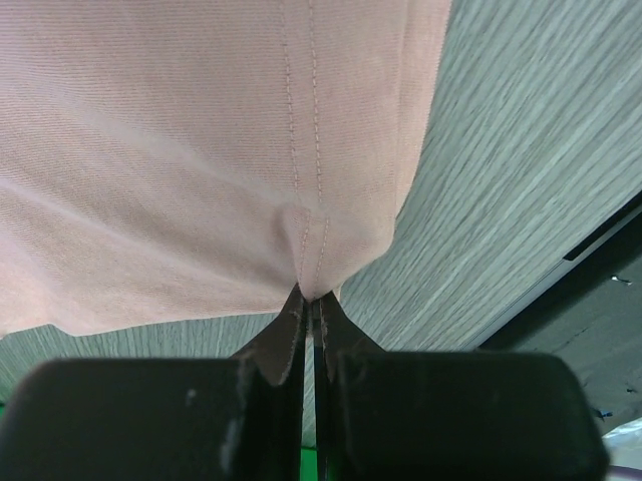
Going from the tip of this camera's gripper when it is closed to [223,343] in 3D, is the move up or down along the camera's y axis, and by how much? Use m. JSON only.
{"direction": "down", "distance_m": 0.028}

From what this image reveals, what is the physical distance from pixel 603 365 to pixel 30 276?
0.790ft

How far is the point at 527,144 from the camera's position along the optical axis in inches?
3.94

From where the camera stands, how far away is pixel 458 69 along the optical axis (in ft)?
0.285

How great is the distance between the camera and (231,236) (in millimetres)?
127

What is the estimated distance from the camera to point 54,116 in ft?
0.332

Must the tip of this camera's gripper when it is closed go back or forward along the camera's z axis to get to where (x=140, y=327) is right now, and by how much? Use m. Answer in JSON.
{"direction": "forward", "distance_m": 0.027}

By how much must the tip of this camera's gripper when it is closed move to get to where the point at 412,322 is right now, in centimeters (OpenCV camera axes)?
(4.1, 1.5, 1.4)

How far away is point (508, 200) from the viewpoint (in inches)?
4.48

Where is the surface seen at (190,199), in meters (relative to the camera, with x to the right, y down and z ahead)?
(-0.040, -0.013, 0.119)

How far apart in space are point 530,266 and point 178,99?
12.1 cm

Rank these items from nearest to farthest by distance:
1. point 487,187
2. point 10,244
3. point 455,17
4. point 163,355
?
1. point 455,17
2. point 487,187
3. point 10,244
4. point 163,355

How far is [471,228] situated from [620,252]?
52mm

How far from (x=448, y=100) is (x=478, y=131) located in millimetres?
12

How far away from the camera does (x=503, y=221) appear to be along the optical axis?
0.394ft

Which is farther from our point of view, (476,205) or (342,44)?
(476,205)

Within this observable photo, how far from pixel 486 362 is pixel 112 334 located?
190mm

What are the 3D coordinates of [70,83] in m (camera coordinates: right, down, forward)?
(-0.060, -0.038, 0.093)

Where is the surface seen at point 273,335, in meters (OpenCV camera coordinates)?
(-0.012, 0.022, 0.094)

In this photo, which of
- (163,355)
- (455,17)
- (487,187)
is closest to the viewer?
(455,17)

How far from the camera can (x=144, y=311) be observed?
161 millimetres

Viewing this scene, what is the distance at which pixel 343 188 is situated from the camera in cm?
10.9

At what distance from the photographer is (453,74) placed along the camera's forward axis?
0.088 meters

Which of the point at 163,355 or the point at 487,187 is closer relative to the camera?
the point at 487,187

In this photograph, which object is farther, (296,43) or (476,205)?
(476,205)

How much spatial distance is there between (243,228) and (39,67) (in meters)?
0.064

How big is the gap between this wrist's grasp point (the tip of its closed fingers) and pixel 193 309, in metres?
0.051
